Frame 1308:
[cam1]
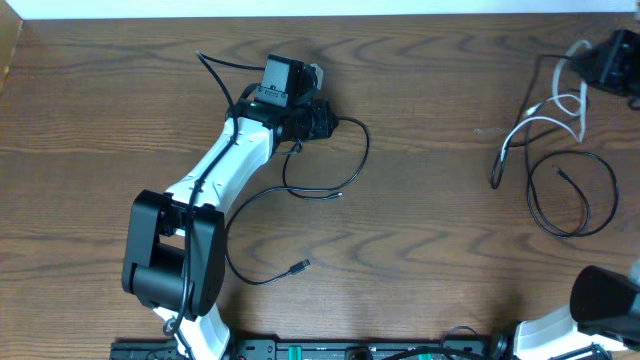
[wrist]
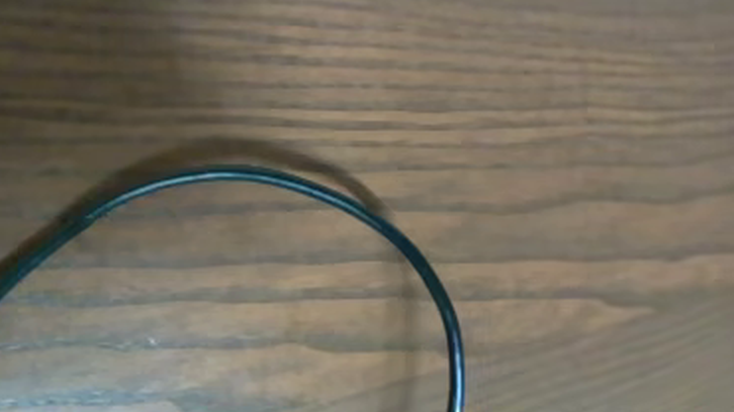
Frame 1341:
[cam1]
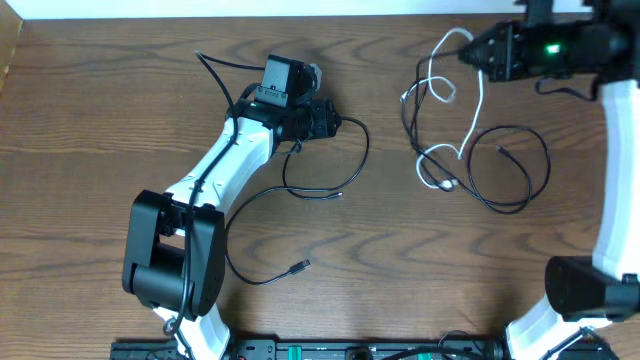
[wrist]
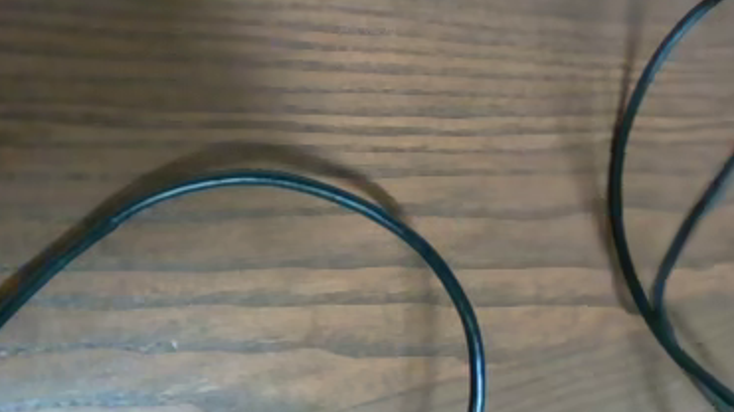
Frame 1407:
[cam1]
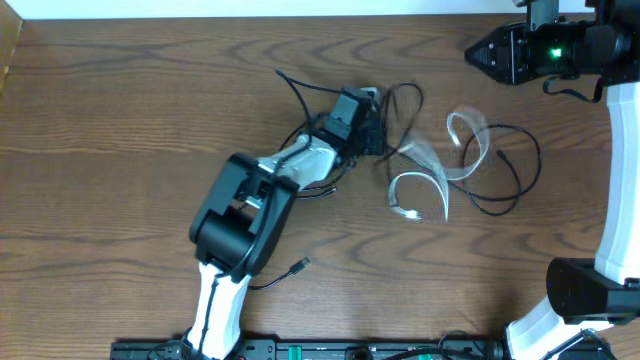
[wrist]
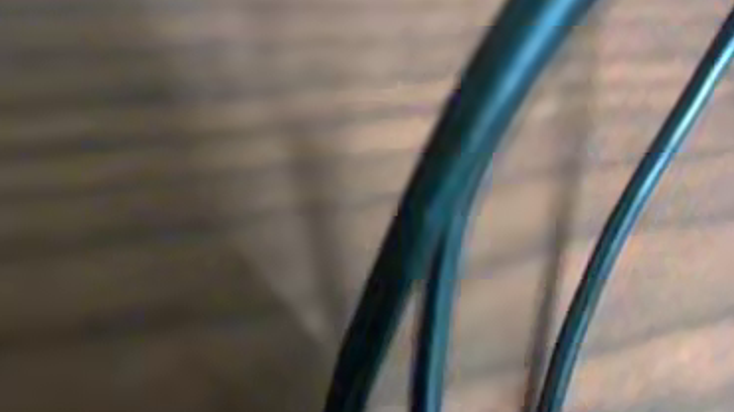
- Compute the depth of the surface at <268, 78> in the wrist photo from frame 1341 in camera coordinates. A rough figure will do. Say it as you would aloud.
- one hundred ninety-seven millimetres
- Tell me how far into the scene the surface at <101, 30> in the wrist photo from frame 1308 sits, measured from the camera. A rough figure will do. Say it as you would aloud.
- one hundred seventy-five millimetres
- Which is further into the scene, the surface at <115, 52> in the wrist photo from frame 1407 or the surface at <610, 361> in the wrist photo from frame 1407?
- the surface at <610, 361> in the wrist photo from frame 1407
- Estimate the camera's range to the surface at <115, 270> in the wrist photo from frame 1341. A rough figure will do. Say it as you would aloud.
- one hundred seventy millimetres
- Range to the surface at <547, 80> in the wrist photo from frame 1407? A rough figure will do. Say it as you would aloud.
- one hundred forty-four millimetres
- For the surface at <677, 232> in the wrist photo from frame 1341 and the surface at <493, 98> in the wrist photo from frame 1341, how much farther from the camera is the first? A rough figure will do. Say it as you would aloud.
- forty-eight millimetres
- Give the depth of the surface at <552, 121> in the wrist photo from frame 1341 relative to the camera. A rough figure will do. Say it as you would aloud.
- two hundred fifty-six millimetres
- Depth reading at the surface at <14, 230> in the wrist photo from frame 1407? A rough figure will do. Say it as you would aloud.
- eighty-six millimetres
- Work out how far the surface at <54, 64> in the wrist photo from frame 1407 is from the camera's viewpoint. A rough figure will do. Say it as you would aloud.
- ninety-two millimetres
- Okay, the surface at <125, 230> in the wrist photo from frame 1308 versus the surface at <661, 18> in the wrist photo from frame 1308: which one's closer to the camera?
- the surface at <125, 230> in the wrist photo from frame 1308
